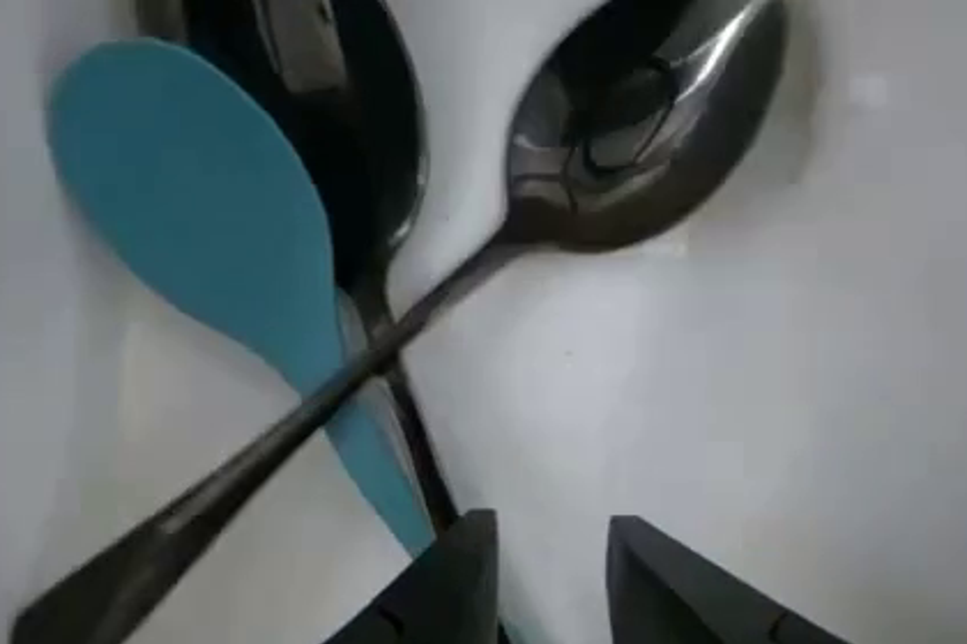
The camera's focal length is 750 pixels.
Operator: Horizontal direction for moving the dark metal spoon located at (636, 127) to the blue plastic spoon located at (222, 219)? (left/right)
Robot: left
Operator: The dark metal spoon located at (636, 127) is where the white tray located at (855, 323) has to end up. Which way does it move, left or right?
Robot: left
Operator: Would the gripper's fingertips pass the white tray located at (855, 323) on a forward move of 0.1 m? Yes or no?
Robot: yes
Operator: As seen in this image, should the gripper go down or up to get clear of the white tray located at (855, 323)?
Robot: down
Operator: In the image, going from the dark metal spoon located at (636, 127) to the white tray located at (855, 323), is the direction up or down?
Robot: down
Operator: Which way in the image, up or down, should the robot move the blue plastic spoon located at (222, 219) to put it at the white tray located at (855, 323)?
Robot: down
